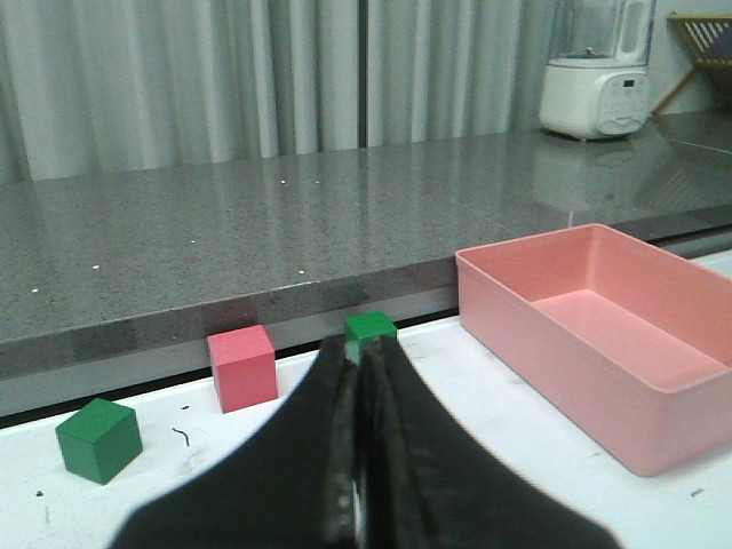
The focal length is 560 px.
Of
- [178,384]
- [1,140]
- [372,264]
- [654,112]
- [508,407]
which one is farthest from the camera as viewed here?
[654,112]

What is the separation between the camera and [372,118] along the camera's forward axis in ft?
4.23

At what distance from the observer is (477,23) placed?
1.32m

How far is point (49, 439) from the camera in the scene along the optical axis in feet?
1.83

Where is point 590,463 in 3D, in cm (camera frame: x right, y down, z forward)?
(20.2, 19.4, 51.0)

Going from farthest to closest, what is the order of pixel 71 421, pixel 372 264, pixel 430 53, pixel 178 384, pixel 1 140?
pixel 430 53
pixel 1 140
pixel 372 264
pixel 178 384
pixel 71 421

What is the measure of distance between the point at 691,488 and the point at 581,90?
97.2cm

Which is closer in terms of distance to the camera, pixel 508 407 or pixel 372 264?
pixel 508 407

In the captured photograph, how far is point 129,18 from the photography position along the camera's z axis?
1.03 metres

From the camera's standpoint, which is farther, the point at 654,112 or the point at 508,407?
the point at 654,112

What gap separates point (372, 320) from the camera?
65.6 cm

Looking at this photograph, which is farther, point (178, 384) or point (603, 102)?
point (603, 102)

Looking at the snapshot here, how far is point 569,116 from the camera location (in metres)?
1.29

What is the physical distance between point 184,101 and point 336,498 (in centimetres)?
119.3

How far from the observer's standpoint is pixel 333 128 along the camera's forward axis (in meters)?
1.27

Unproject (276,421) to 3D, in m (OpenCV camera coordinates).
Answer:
(-0.014, 0.026, 0.084)

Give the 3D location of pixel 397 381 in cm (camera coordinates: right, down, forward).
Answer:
(0.5, 2.3, 9.9)

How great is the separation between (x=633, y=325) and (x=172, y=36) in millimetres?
962

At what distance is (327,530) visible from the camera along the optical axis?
5.7cm

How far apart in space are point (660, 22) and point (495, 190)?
96.4 cm

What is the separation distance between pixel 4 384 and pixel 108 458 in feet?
0.51

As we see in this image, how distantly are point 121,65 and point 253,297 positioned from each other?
0.68m

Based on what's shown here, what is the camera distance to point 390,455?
3.13 inches
